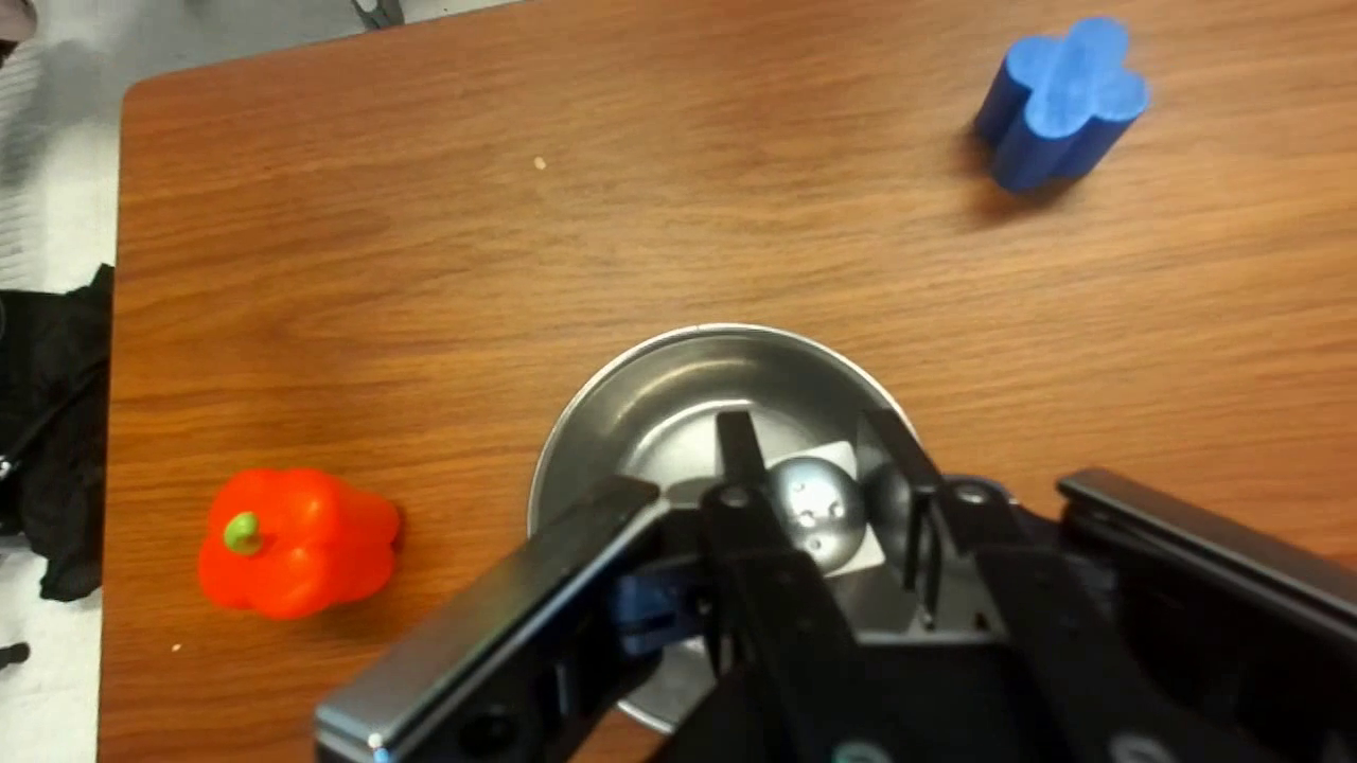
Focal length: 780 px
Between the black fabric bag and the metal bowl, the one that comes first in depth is the metal bowl.
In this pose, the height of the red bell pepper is 7.7 centimeters.
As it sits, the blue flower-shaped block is 4.5 centimeters tall.
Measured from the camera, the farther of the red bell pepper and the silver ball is the red bell pepper.
